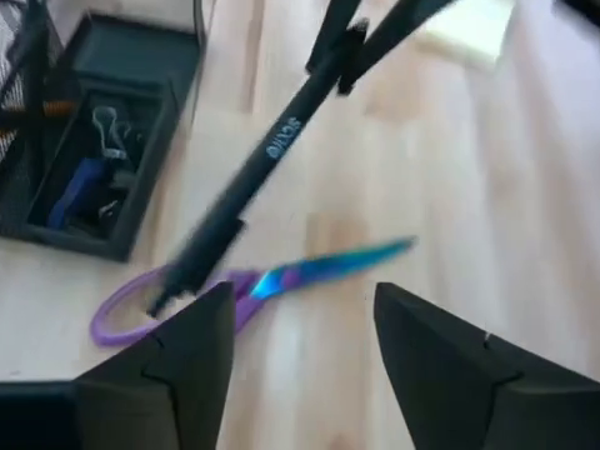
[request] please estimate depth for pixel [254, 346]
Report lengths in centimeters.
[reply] 24.3
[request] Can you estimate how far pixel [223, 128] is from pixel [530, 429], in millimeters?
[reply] 283
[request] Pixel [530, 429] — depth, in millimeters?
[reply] 54
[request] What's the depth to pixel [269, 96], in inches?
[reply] 12.6
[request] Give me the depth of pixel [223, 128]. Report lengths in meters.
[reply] 0.303
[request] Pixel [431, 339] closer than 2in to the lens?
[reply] Nope
